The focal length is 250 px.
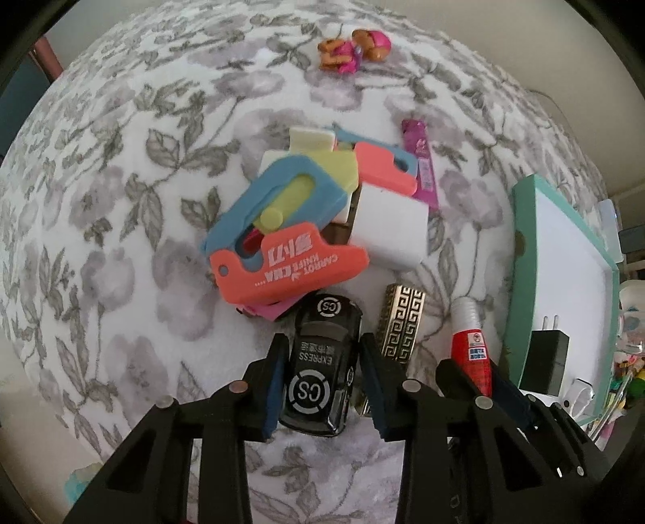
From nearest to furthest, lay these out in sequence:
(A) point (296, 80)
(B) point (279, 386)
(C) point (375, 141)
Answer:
(B) point (279, 386), (C) point (375, 141), (A) point (296, 80)

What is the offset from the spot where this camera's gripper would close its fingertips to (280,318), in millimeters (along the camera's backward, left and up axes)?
(-6, 23, 12)

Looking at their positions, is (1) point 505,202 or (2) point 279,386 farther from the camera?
(1) point 505,202

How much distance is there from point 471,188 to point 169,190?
0.768 feet

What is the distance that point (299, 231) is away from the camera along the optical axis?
0.11m

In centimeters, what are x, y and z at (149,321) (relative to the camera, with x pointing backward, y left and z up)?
(-13.2, 11.2, -2.9)

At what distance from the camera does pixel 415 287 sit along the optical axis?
0.15 m

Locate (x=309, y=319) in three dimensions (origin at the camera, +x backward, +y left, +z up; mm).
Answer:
(-121, 6, -21)

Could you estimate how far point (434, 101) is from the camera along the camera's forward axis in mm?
179

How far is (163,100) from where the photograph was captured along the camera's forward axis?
0.15 metres

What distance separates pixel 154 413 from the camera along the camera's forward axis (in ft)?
0.20

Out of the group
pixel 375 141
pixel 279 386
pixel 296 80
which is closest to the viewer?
pixel 279 386

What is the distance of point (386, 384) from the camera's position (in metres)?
0.08

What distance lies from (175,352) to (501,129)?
371mm

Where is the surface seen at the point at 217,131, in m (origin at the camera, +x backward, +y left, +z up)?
(-0.153, 0.079, 0.111)

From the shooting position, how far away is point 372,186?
0.13 m

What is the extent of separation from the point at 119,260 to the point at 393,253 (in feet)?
0.60

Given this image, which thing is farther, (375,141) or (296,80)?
(296,80)

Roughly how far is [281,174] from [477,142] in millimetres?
202

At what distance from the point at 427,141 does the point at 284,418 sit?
0.718 ft

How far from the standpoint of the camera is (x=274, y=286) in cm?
10.9

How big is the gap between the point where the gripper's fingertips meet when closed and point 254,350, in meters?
0.04

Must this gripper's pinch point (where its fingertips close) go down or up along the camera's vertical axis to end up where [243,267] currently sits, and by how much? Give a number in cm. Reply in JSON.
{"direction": "up", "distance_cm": 3.9}

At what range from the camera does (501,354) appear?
0.15m

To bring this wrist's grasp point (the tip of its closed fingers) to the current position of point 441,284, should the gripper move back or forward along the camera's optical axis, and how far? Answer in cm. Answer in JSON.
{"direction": "forward", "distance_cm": 2.5}

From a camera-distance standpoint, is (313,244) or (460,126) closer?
(313,244)

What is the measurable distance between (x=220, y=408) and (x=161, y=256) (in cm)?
11.6
